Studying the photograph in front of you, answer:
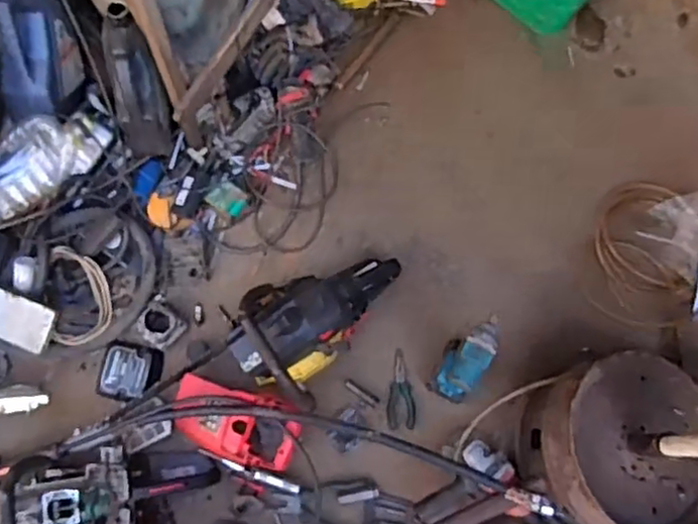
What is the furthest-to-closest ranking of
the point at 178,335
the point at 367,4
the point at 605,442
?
1. the point at 367,4
2. the point at 178,335
3. the point at 605,442

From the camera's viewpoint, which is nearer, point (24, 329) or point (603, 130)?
point (24, 329)

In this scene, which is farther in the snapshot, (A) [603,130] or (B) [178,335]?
(A) [603,130]

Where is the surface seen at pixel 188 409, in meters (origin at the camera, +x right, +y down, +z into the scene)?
(-0.318, 0.289, 1.321)

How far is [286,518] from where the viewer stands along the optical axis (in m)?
1.336

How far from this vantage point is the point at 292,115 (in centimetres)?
150.2

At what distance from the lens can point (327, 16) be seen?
5.018 ft

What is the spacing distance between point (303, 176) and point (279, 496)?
669 millimetres

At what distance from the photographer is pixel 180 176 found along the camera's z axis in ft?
4.741

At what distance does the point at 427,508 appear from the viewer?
1.320 meters

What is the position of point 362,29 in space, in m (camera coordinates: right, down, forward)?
(0.028, -0.542, 1.589)

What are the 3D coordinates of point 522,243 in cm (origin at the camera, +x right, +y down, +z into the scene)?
(38.9, -4.2, 156.8)

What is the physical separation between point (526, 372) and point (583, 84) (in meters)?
0.670

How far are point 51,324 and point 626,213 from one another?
1.206m

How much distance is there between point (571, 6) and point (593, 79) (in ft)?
0.603

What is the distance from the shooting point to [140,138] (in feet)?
4.448

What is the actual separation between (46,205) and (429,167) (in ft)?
2.699

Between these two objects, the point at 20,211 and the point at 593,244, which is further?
the point at 593,244

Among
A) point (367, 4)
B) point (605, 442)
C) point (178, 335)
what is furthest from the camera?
point (367, 4)

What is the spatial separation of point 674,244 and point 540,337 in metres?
0.338

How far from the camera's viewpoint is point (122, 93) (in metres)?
1.250

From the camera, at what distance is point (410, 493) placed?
133.6 cm

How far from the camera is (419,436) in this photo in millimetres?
1373
